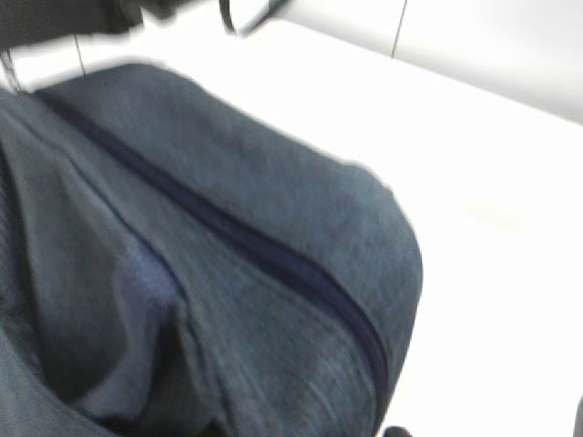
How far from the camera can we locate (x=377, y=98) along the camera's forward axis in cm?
58.0

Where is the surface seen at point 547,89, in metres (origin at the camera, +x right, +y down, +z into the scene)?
(0.345, -0.154, 0.608)

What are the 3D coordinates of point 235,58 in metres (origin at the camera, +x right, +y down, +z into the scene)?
(-0.078, -0.202, 0.624)

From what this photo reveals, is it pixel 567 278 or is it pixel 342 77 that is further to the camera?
pixel 342 77

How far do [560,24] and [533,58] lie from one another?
51 millimetres

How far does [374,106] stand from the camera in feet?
1.855

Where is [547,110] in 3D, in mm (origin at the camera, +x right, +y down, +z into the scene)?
(353, -129, 623)

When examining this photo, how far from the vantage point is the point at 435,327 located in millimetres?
345

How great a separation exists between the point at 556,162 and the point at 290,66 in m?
0.351

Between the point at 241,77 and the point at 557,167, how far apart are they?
392 mm

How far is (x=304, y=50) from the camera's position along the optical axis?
0.660 meters

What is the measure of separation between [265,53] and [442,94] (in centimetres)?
25.2

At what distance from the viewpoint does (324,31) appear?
734mm

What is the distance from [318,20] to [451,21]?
210 millimetres

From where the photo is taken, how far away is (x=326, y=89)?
23.17 inches

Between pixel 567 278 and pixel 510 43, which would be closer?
pixel 567 278

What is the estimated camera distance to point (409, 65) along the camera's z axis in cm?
65.6

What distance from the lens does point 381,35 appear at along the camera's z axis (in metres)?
0.688

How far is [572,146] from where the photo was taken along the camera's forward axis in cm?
54.0

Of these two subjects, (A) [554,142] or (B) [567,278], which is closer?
(B) [567,278]

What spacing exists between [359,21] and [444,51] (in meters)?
0.138
